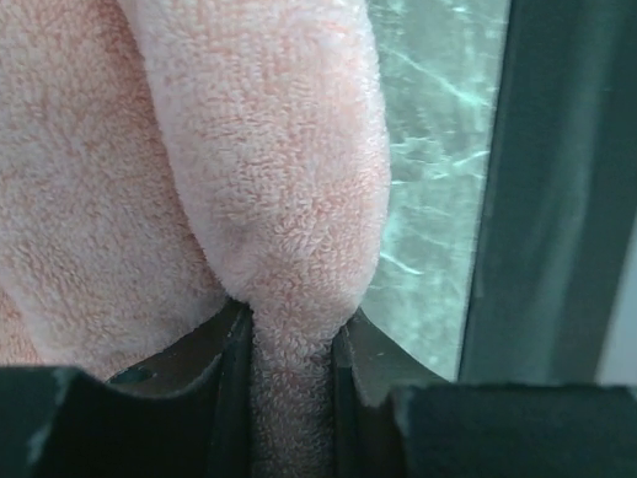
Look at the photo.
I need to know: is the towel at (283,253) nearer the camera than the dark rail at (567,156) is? yes
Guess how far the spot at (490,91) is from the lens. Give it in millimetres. 188
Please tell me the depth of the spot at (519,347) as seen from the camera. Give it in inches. 9.9
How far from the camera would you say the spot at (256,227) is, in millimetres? 99
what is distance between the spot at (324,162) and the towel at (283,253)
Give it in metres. 0.021
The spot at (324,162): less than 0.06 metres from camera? no
